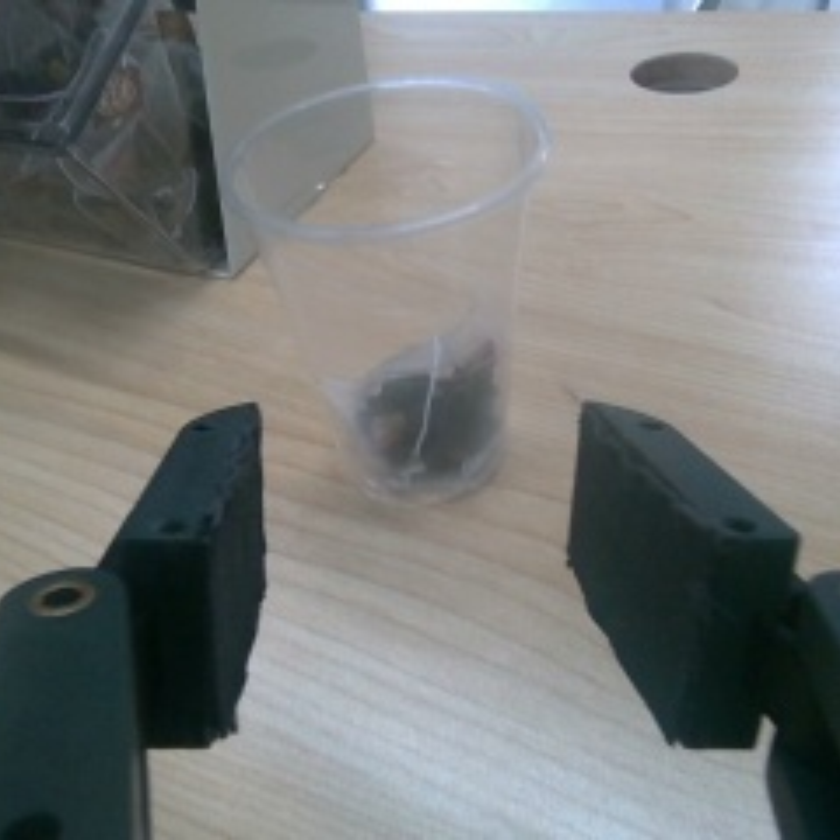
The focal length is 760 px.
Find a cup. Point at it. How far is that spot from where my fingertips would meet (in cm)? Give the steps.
Where the fingertips would meet: pixel (415, 463), depth ≈ 11.2 cm
Cup: pixel (386, 173), depth ≈ 19.0 cm
Forward = object depth − fingertip depth = 19.0 − 11.2 = 7.8 cm
Right of the fingertips ≈ -0.1 cm
Down from the fingertips ≈ -6.8 cm
Distance = √(forward² + right² + down²) = √(7.8² + (-0.1)² + (-6.8)²) = 10.3 cm
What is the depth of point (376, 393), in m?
0.18
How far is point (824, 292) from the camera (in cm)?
24.5
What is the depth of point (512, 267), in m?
0.16
